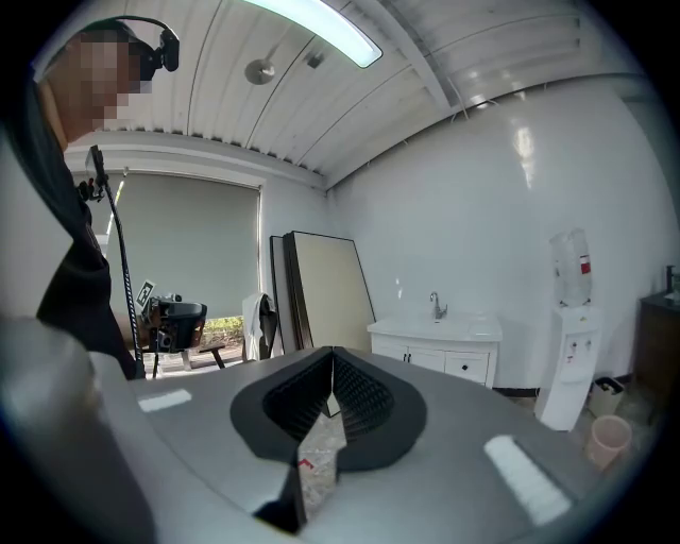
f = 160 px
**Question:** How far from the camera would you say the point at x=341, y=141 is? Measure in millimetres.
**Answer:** 1753 mm

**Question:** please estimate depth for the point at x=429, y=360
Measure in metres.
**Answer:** 1.01 m

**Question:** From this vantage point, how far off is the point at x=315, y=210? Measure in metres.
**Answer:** 2.39 m

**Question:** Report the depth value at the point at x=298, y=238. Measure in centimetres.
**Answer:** 164 cm

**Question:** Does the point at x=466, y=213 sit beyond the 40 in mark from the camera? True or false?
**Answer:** true

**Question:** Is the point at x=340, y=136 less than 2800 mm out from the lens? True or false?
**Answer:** true

